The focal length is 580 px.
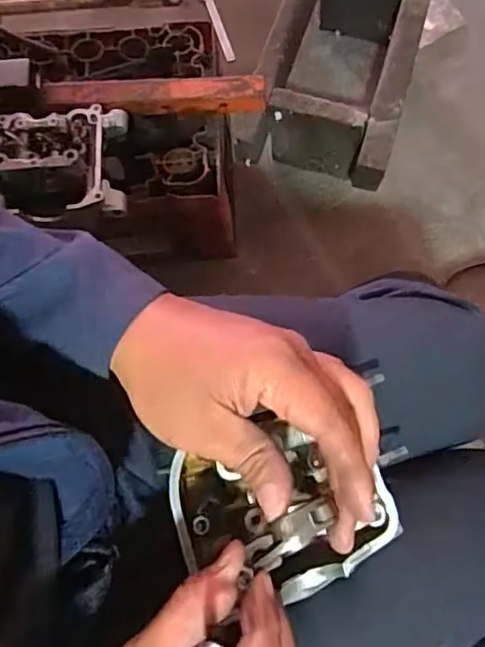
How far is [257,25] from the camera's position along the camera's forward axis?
1.252m

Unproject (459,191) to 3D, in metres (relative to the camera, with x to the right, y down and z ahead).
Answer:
(0.414, -0.252, 1.039)

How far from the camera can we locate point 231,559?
28.4 cm

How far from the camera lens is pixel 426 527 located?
443 millimetres

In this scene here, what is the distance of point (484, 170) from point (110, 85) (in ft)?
2.303

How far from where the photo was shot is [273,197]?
1096 mm

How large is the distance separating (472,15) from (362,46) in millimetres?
247

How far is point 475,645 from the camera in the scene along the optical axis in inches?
17.65

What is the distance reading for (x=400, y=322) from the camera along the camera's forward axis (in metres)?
0.481

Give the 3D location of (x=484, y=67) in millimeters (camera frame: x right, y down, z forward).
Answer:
(501, -529, 1080)

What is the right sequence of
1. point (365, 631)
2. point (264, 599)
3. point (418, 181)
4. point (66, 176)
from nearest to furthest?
point (264, 599)
point (365, 631)
point (66, 176)
point (418, 181)

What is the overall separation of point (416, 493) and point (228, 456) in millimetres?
217

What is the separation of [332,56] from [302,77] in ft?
0.309

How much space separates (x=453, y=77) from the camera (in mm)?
1085

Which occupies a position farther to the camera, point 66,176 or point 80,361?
point 66,176

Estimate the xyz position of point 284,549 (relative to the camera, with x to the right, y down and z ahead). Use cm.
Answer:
(2.0, 9.8, 28.0)

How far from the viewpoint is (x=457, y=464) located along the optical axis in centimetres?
46.7

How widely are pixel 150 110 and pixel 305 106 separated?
251 millimetres

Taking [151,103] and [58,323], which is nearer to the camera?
[58,323]

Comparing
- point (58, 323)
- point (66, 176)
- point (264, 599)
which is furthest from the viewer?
point (66, 176)

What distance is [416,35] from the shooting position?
89.5 cm

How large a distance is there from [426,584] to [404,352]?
0.161 m
